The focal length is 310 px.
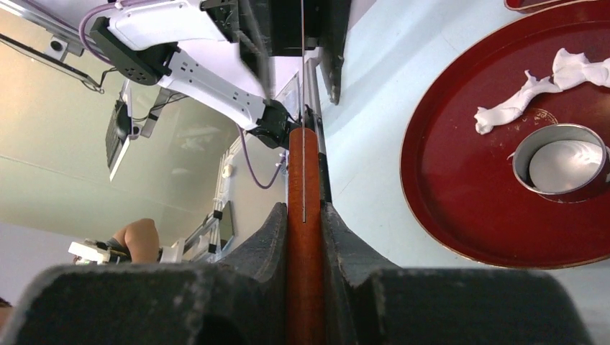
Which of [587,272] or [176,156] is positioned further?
[176,156]

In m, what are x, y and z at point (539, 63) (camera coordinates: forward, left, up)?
(0.364, -0.275, 0.131)

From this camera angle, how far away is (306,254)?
11.4cm

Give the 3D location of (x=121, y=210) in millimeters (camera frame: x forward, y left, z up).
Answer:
(1834, 1108, -221)

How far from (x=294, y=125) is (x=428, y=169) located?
361 mm

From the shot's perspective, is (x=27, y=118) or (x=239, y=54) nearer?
(x=239, y=54)

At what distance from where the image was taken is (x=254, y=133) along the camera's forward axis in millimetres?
659

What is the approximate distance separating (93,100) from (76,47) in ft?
2.313

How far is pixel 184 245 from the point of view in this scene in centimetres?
119.7

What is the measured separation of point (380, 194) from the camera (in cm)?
49.8

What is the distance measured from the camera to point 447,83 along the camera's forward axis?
45.0 cm

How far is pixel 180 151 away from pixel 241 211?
95.3 cm

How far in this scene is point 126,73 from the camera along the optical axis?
499 millimetres

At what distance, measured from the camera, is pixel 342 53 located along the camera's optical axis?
0.235 m

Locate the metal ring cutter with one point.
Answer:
(524, 154)

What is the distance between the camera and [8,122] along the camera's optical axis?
1.377m

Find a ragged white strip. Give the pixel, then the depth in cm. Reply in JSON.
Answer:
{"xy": [529, 93], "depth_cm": 34.5}

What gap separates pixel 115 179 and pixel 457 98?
178.6 cm

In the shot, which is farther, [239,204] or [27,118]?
[27,118]

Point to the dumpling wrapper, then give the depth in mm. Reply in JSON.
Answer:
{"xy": [502, 113], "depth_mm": 370}
